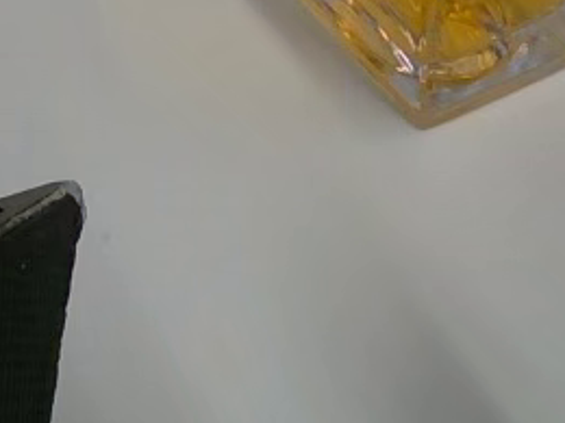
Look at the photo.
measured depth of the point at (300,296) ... 17 cm
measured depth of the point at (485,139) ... 20 cm
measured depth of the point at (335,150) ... 20 cm
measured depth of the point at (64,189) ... 10 cm
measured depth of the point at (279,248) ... 18 cm
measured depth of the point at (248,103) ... 21 cm
